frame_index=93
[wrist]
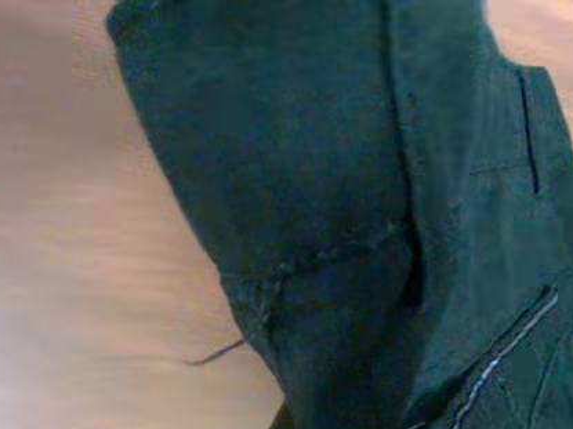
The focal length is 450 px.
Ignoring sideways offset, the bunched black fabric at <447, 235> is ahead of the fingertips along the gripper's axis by 6 in.
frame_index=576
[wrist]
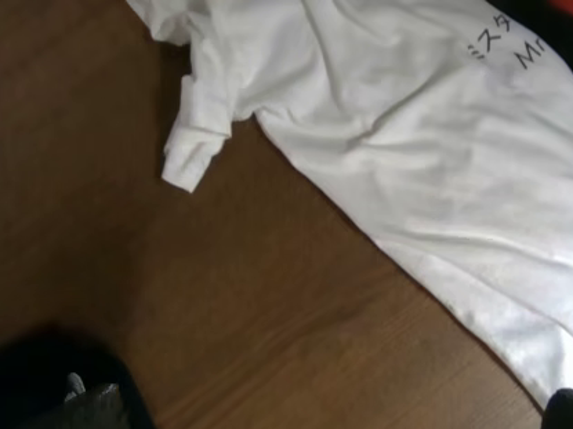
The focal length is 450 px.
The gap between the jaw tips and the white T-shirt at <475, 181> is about 9 in.
